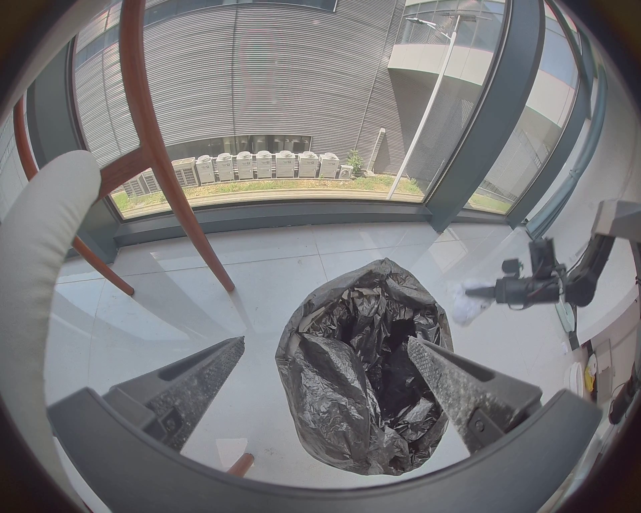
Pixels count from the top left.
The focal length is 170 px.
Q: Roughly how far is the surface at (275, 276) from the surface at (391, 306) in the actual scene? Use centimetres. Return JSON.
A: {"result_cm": 35}
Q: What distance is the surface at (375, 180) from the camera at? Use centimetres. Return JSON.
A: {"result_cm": 67}
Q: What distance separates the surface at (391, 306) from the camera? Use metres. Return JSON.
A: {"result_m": 0.23}
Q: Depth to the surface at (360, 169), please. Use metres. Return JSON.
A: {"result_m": 0.61}
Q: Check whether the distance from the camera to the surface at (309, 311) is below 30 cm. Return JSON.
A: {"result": true}
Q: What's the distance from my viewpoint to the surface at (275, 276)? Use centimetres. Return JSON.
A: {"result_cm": 50}
